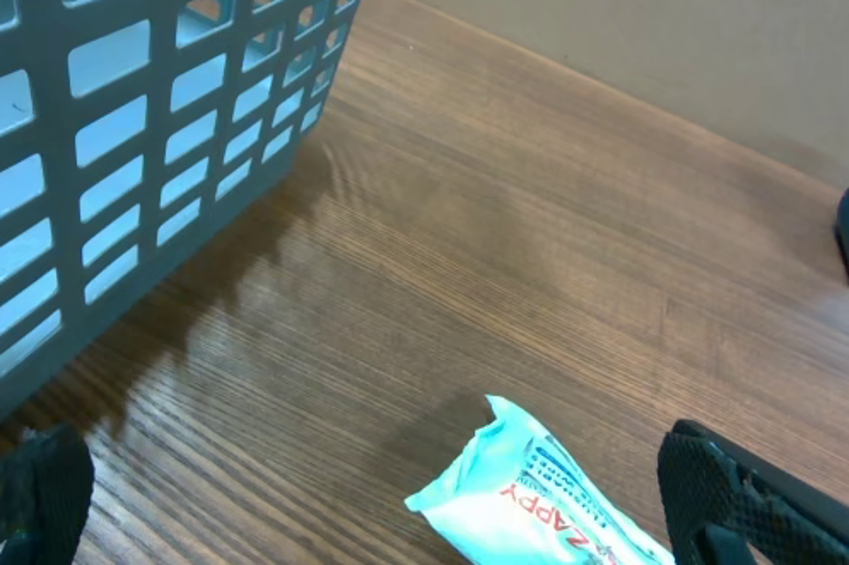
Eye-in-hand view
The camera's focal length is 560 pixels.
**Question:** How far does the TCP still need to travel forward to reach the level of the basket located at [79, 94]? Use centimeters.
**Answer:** 6.6 centimeters.

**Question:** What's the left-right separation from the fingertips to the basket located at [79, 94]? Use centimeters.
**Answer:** Should be 7.2 centimeters to the left.

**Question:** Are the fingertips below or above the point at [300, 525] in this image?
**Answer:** The fingertips appear above the point at [300, 525] in the image.

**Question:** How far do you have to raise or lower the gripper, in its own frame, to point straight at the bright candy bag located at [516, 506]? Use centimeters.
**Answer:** Move the gripper 8.7 centimeters down.

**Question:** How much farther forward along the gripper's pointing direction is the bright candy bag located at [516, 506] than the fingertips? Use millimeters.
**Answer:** The bright candy bag located at [516, 506]: 62 millimeters.

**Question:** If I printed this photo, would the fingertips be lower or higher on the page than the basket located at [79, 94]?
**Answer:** The fingertips are lower in the photo.

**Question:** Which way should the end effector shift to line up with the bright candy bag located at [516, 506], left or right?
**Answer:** Right, I think.

